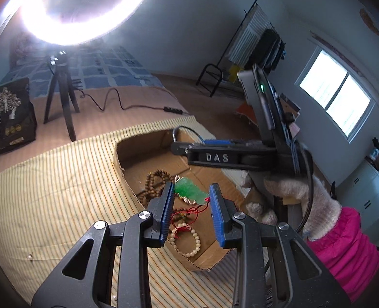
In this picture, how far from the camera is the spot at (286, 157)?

Approximately 0.114 m

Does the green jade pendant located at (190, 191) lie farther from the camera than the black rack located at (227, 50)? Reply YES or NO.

NO

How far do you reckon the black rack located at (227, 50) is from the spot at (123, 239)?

Approximately 2.044 m

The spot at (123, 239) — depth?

Approximately 0.059 m

